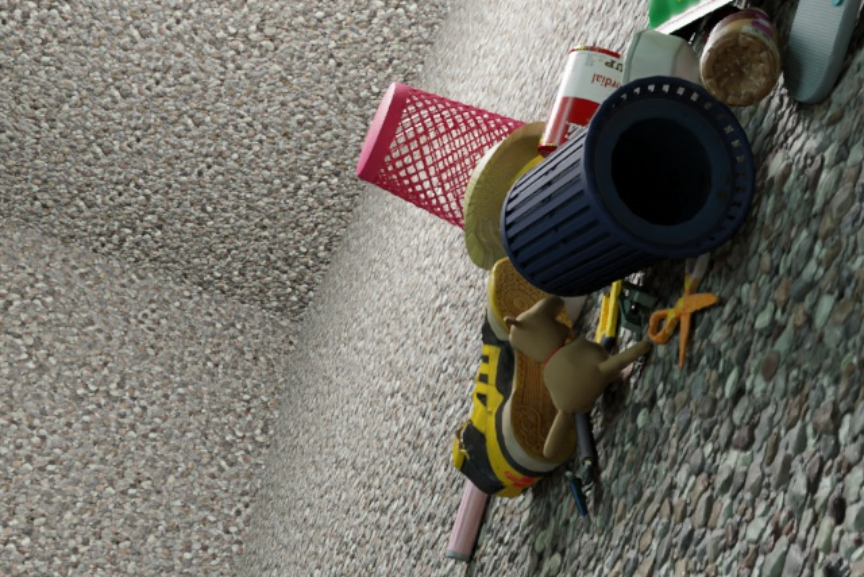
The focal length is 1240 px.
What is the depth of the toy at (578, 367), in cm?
108.0
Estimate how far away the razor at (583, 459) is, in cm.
108.7
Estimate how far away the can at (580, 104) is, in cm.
133.3
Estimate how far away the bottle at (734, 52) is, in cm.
98.5
